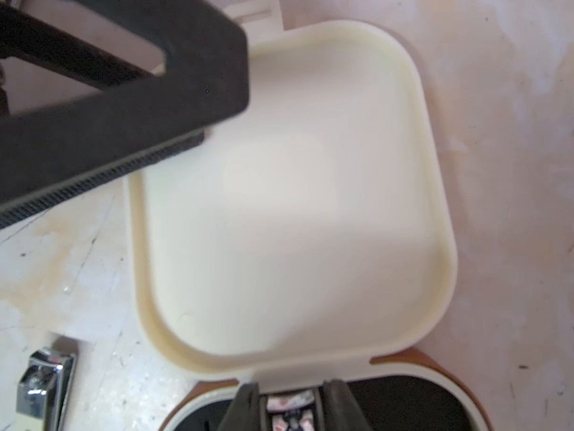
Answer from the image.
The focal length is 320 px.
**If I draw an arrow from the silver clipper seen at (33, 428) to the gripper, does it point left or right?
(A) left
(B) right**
B

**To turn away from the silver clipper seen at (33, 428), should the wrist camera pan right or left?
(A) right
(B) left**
A

